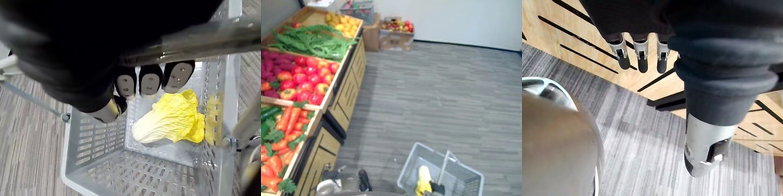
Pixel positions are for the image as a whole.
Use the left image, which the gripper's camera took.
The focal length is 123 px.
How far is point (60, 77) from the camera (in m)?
0.054
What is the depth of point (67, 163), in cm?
24.4
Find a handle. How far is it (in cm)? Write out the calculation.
Location: (195, 39)
Opposite edges: (188, 28), (192, 59)
Apparent size = sqrt((192 - 188)^2 + (59 - 28)^2) = 31 px
Real size ≈ 1.4 cm
Distance from the camera = focal length * real size / apparent size = 123 * 1.4 / 31 = 5.6 cm
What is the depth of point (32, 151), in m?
0.718
